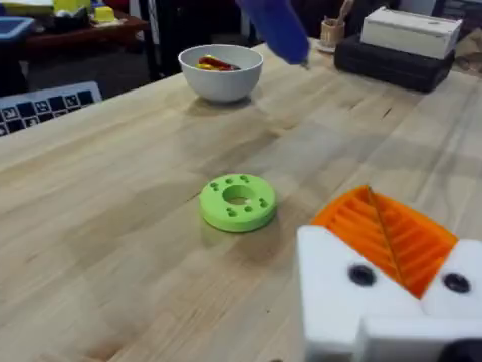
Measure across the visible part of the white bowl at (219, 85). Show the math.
Actual span ≈ 13.0 cm
Opposite edges: (182, 69), (259, 76)
Span in pixels = √((259 - 182)² + (76 - 69)²) = 77 px
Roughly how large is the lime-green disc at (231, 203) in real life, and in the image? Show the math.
Actual span ≈ 8.5 cm
Opposite edges: (200, 203), (275, 203)
Span in pixels = 275 - 200 = 75 px
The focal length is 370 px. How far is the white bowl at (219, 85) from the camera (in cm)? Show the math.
Depth = focal length × actual span / span in pixels = 370 × 13.0 / 77 = 62.5 cm
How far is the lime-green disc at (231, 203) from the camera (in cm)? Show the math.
Depth = focal length × actual span / span in pixels = 370 × 8.5 / 75 = 41.9 cm
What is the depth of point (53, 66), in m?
3.184
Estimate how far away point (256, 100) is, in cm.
69.3
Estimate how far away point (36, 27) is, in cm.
130.6
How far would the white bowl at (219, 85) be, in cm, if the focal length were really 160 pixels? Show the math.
Depth = focal length × actual span / span in pixels = 160 × 13.0 / 77 = 27.0 cm
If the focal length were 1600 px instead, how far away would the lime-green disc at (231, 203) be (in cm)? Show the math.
Depth = focal length × actual span / span in pixels = 1600 × 8.5 / 75 = 181.3 cm
